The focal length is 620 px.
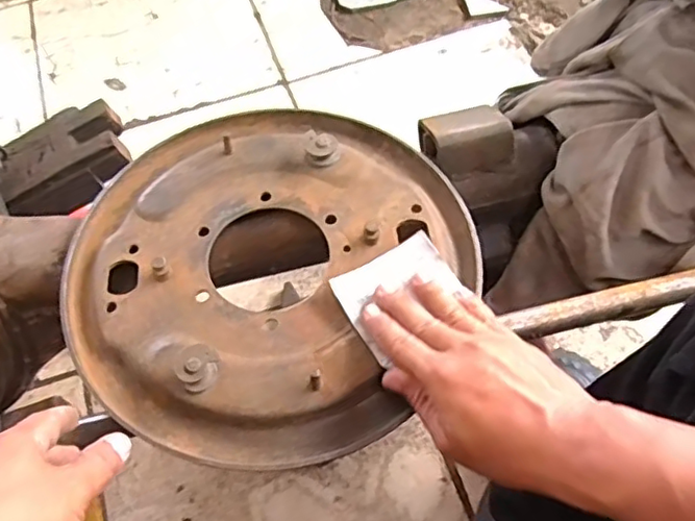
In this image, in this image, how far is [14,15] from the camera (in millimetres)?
1077

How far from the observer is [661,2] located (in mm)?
504

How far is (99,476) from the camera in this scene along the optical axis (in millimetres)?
327

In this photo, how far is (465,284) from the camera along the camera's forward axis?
449 mm

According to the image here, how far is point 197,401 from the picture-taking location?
40.0cm

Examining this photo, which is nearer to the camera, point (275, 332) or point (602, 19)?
point (275, 332)

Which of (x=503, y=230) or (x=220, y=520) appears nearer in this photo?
(x=503, y=230)

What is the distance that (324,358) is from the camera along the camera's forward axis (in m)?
0.417

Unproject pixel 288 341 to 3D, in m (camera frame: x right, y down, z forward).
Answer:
(-0.041, 0.056, 0.426)

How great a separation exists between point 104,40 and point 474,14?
63.5cm

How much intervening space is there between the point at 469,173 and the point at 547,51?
161 millimetres

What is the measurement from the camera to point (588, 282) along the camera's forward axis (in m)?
0.536

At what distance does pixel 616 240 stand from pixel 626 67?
133mm

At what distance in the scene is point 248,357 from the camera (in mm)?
417

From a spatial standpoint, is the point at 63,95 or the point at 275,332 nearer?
the point at 275,332

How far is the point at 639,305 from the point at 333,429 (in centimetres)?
23.3

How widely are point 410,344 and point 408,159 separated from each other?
0.187 meters

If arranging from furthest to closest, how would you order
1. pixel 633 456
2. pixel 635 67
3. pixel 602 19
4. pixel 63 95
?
1. pixel 63 95
2. pixel 602 19
3. pixel 635 67
4. pixel 633 456

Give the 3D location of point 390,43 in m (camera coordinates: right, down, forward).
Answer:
(0.071, -0.367, 1.062)

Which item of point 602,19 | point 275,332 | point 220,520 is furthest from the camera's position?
point 220,520

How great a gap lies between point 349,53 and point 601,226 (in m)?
0.654

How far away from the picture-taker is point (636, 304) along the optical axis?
1.488ft

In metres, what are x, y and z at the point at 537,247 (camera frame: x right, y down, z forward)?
(0.162, -0.011, 0.549)
